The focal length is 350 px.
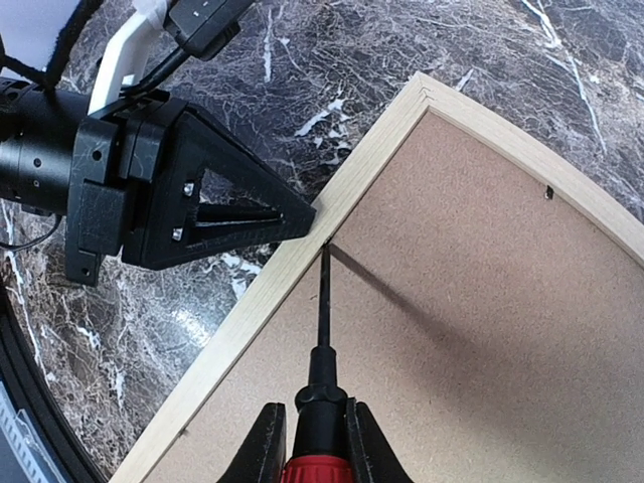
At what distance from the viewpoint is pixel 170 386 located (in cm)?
20.0

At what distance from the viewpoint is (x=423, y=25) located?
0.211m

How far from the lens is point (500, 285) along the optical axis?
0.508 feet

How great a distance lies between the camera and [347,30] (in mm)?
224

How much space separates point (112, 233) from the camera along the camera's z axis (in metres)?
0.103

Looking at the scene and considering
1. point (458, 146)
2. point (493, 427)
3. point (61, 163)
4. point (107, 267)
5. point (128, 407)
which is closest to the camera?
point (61, 163)

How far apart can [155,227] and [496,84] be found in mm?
219

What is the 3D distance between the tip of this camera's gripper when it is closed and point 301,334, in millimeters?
83

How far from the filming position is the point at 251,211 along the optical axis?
16.3 centimetres

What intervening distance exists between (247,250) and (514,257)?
152 mm

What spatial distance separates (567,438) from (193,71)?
0.360m

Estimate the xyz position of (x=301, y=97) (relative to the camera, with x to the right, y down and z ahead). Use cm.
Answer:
(-0.8, -9.8, 22.0)

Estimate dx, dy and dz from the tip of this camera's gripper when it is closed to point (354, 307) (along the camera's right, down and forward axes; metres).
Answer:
(0.021, -0.019, 0.079)

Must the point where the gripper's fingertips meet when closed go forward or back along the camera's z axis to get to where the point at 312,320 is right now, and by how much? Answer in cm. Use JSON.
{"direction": "forward", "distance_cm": 8.5}

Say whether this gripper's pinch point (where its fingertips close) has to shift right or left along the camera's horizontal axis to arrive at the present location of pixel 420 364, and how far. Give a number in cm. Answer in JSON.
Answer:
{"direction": "right", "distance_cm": 5.2}

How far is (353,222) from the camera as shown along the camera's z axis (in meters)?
0.181

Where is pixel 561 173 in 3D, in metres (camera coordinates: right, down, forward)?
(0.138, -0.038, 0.154)

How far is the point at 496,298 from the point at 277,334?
11.6 cm

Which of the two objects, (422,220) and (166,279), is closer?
(422,220)

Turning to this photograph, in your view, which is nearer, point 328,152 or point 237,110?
point 328,152

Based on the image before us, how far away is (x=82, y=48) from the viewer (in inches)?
12.52

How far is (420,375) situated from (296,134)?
160 mm

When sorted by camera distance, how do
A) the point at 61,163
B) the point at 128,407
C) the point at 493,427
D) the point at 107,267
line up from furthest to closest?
the point at 107,267 → the point at 128,407 → the point at 493,427 → the point at 61,163

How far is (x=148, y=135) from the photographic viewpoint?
0.100m

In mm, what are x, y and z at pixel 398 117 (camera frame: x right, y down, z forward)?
(49, -71, 184)

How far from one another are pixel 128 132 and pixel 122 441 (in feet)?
0.740

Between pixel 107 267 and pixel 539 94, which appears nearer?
pixel 539 94
